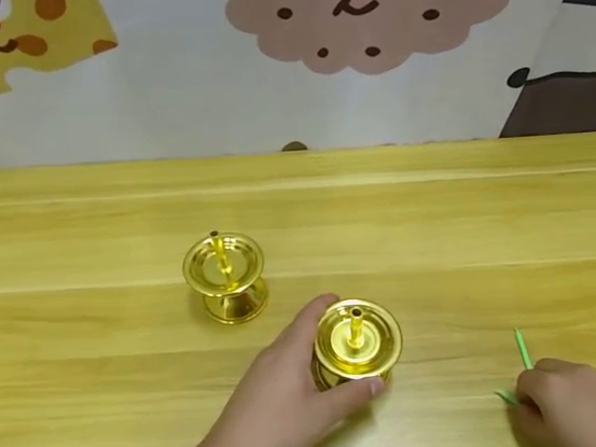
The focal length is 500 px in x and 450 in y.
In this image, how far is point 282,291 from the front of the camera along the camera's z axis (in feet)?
1.726

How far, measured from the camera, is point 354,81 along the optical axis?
550mm

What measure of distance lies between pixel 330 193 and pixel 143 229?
0.722 feet

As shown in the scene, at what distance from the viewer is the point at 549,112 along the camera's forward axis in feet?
2.119

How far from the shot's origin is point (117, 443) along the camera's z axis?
43.1 centimetres

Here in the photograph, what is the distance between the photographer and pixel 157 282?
1.765 feet

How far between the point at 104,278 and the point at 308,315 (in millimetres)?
253

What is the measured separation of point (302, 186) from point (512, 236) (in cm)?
24.4

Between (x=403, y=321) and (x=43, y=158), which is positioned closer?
(x=403, y=321)

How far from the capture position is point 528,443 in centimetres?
40.8

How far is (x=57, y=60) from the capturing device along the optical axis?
494mm

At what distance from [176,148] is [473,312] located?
404 millimetres

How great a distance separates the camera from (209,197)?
597 millimetres

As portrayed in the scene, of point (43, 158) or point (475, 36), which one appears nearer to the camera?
point (475, 36)

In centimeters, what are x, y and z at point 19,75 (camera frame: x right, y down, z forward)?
(-28.8, -17.0, 51.1)

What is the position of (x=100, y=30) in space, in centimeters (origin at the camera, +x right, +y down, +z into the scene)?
(-18.8, -20.3, 46.5)

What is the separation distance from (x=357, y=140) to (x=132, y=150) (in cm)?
28.7

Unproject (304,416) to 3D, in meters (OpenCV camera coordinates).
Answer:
(0.005, 0.140, 0.348)

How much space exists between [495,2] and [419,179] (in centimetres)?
23.0

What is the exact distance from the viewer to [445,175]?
1.986ft
